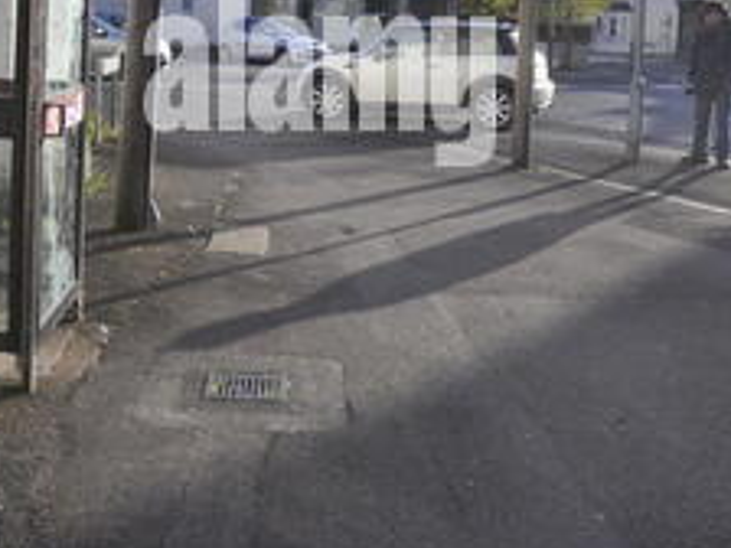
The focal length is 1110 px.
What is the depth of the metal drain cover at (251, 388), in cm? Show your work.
Edge pixels: (203, 385), (289, 387)
Physical size ≈ 37.6 cm
Size in the image = √((289 − 203)² + (387 − 385)²) = 86 px
Depth = focal length × physical size ÷ size in the image = 1110 × 37.6 ÷ 86 = 485.3 cm
